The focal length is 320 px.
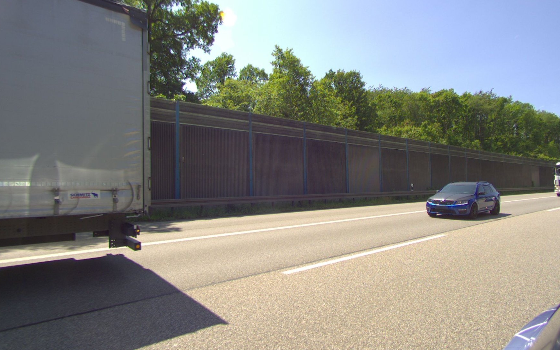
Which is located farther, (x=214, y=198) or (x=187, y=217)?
(x=214, y=198)

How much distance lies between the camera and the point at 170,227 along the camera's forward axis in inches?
403

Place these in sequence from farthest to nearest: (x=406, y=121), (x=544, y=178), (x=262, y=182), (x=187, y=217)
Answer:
(x=406, y=121) → (x=544, y=178) → (x=262, y=182) → (x=187, y=217)

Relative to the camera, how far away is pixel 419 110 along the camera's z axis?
75448mm

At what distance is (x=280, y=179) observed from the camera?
17957mm

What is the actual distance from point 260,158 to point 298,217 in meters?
5.36

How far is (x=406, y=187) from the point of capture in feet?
87.8

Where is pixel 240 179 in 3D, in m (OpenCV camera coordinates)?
(-2.02, 0.24, 16.23)

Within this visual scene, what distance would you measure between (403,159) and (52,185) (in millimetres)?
25913

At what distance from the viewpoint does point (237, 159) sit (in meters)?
16.1

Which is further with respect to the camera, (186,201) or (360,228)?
(186,201)

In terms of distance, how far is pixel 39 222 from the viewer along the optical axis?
14.1ft

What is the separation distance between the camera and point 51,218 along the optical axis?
437 centimetres

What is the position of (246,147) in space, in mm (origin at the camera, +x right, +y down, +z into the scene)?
(-1755, -1368, 16536)

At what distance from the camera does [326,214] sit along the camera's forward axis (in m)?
14.0

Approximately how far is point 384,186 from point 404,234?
16.3 meters

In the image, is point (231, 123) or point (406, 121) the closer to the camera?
point (231, 123)

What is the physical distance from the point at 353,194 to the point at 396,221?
8.23m

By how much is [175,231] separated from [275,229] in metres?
2.96

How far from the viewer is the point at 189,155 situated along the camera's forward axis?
1450 cm

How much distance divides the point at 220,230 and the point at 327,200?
1017 centimetres

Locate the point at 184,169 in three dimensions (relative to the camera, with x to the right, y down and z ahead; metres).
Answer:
(-4.34, -0.23, 14.28)

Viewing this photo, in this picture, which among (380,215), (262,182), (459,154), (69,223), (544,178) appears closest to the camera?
(69,223)
